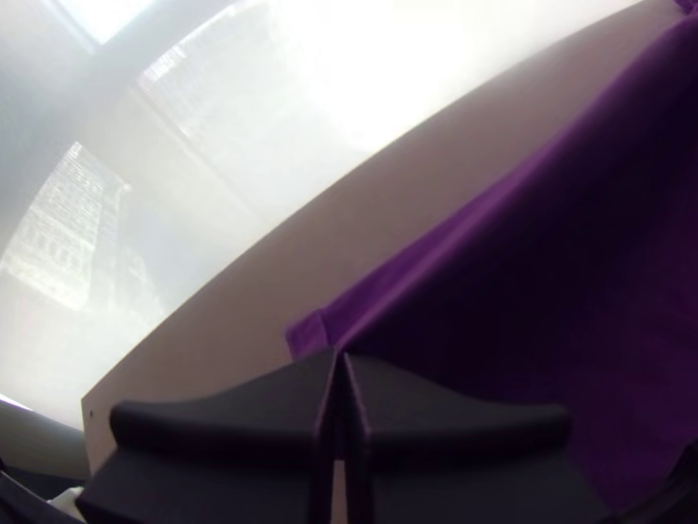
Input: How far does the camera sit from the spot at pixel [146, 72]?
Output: 0.239 m
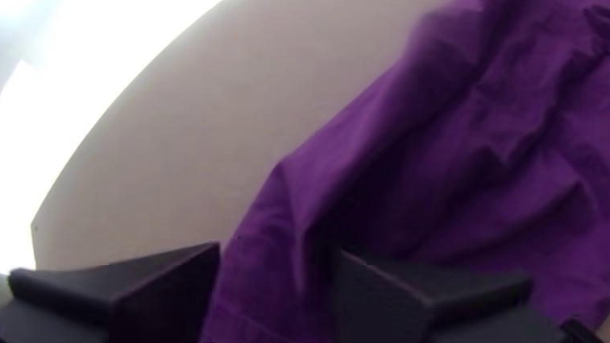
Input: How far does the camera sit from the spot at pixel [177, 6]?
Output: 0.341 m
